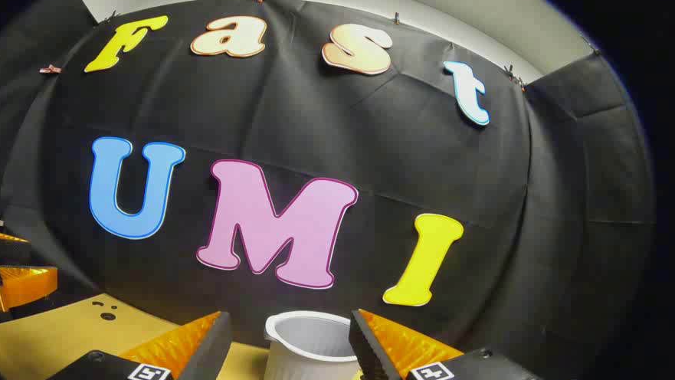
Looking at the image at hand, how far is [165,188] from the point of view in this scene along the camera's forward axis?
0.520 metres

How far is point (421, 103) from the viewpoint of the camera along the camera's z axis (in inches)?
26.30

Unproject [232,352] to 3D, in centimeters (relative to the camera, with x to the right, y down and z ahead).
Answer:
(-27.6, 53.0, 50.6)

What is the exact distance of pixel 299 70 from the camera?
60.1 centimetres

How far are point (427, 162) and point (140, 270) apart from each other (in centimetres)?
91.5

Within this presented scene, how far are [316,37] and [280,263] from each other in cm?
75.5

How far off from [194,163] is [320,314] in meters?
0.539

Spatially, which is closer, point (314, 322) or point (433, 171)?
point (314, 322)

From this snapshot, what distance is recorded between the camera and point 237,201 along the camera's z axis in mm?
561

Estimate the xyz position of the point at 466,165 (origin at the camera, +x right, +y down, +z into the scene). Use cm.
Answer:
(40.8, -9.0, 68.8)

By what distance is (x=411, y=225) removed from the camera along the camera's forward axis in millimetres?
645

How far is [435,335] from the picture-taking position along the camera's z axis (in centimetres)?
66.9

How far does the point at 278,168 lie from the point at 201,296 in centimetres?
46.0

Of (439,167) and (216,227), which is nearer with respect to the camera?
(216,227)

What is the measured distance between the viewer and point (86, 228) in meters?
0.462

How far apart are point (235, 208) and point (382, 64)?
63.8cm

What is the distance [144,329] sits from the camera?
42.8cm

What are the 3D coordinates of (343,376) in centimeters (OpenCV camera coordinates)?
(3.3, 37.0, 31.6)

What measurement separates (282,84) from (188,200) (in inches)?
16.68

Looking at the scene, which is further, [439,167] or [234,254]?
[439,167]

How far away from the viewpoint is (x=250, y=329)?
22.45 inches
